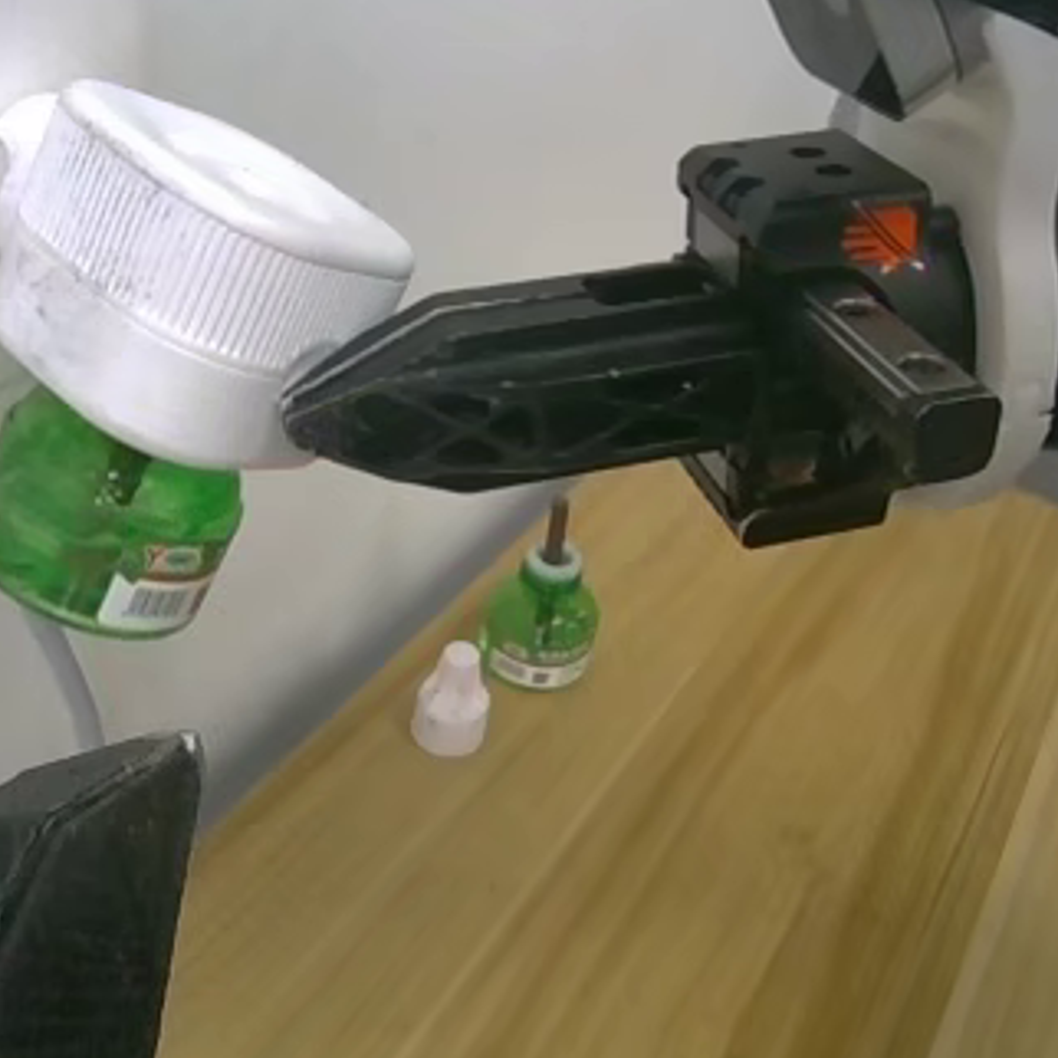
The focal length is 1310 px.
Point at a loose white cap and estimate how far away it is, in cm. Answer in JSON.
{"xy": [448, 698], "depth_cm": 44.7}
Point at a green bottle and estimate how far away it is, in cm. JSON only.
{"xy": [90, 514], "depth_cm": 20.9}
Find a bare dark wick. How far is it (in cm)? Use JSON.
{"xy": [556, 527], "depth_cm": 46.9}
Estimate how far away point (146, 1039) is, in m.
0.087
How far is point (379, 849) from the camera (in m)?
0.413
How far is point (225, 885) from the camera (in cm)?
39.6
